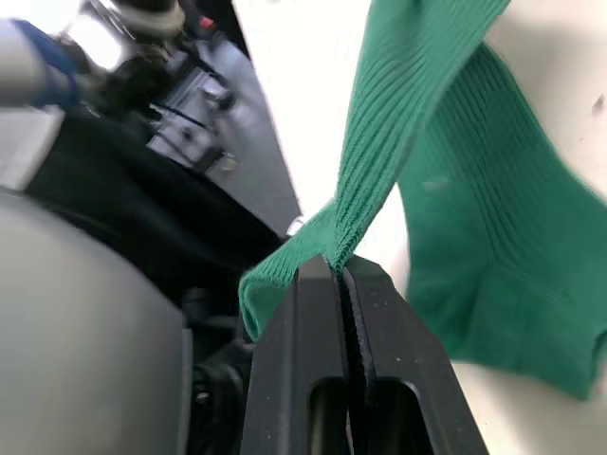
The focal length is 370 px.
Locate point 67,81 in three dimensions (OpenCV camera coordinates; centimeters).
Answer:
(-19.2, -11.7, 29.7)

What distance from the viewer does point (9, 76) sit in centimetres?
26.6

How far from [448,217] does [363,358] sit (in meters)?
0.121

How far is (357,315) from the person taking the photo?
0.068m

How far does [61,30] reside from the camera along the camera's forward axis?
11.82 inches

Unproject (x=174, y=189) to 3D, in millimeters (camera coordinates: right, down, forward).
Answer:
(-286, -79, 819)

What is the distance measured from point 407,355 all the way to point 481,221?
0.114 m

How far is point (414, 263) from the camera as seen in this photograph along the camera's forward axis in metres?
0.169

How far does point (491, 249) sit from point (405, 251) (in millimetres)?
52

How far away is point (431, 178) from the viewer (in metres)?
0.177

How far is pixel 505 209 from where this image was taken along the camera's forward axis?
152 millimetres

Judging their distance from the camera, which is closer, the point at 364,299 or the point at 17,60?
the point at 364,299

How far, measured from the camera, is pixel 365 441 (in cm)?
6.1

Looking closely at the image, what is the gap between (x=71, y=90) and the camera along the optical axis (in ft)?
0.990

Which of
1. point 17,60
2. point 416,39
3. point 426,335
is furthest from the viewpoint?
point 17,60

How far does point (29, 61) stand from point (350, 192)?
1.002 ft

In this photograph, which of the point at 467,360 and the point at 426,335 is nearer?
the point at 426,335

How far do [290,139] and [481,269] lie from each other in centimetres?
21.3

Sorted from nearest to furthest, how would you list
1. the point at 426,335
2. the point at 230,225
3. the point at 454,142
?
the point at 426,335
the point at 454,142
the point at 230,225

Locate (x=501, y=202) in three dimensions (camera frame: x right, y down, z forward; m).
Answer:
(0.082, -0.009, 0.154)

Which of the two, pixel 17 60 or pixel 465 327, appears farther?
pixel 17 60

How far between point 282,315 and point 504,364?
110 mm

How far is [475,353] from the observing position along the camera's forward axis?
142 mm
